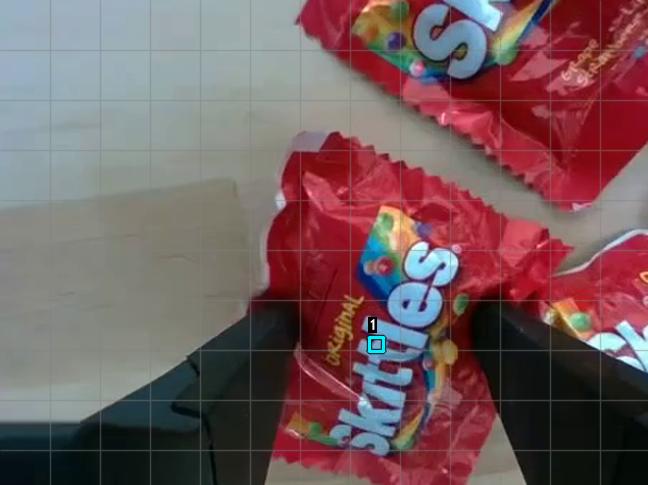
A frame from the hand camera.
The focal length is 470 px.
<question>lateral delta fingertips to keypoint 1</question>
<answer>0.5cm left</answer>
